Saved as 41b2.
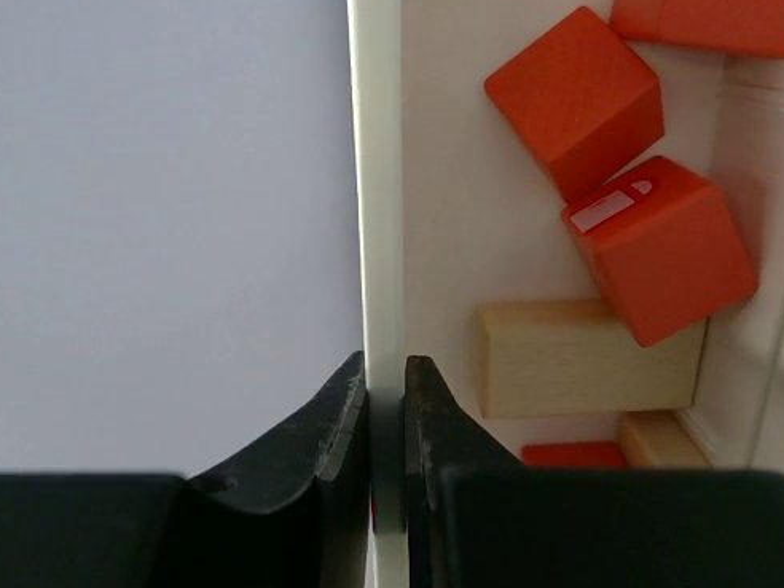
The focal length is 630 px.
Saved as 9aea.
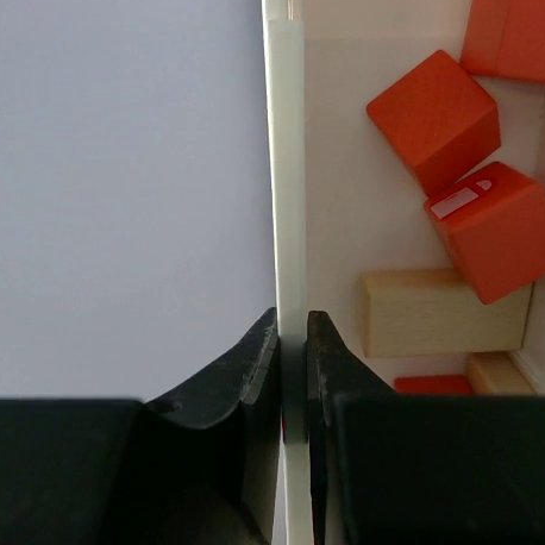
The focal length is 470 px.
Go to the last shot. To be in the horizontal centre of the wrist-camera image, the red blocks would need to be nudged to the left.
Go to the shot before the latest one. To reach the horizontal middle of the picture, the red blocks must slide left.
